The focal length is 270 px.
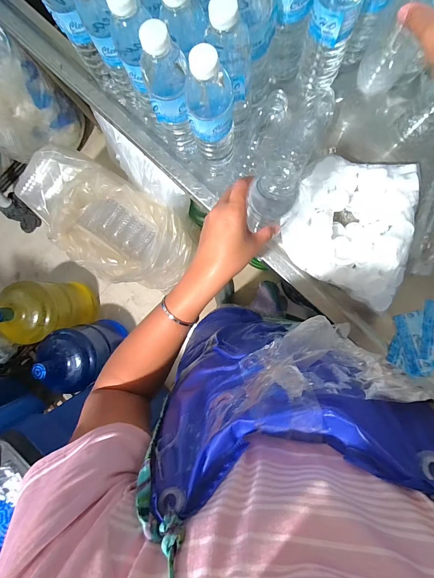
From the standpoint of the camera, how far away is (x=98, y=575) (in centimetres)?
14.1

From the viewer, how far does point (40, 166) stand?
3.022 feet

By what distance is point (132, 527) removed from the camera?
15.9 centimetres

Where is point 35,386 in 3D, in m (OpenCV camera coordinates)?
(-0.989, 0.532, 1.487)

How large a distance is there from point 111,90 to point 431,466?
0.680m

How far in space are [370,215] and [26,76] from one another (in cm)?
128.3

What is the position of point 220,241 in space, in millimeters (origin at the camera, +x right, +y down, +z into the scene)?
(4, -54, 315)

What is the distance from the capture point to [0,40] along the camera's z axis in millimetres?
895

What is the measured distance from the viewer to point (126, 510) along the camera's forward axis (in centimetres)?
16.6

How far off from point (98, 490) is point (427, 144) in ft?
1.998

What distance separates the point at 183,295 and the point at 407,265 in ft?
1.190

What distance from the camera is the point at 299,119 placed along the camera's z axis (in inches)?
18.54

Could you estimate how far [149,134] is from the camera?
19.81 inches

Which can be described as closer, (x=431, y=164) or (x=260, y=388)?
(x=260, y=388)

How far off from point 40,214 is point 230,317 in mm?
816

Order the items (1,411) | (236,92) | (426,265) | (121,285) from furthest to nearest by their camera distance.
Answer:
(121,285) > (1,411) > (426,265) > (236,92)

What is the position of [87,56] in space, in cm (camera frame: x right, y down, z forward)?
(-21.2, -38.1, 44.8)

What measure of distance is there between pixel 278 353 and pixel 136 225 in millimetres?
1058

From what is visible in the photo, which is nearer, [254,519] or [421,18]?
[254,519]

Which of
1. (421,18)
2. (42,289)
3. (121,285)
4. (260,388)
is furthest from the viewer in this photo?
(121,285)

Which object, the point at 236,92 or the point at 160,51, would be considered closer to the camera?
the point at 160,51

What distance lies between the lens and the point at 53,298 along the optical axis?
3.665ft

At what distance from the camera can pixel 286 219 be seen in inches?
17.59
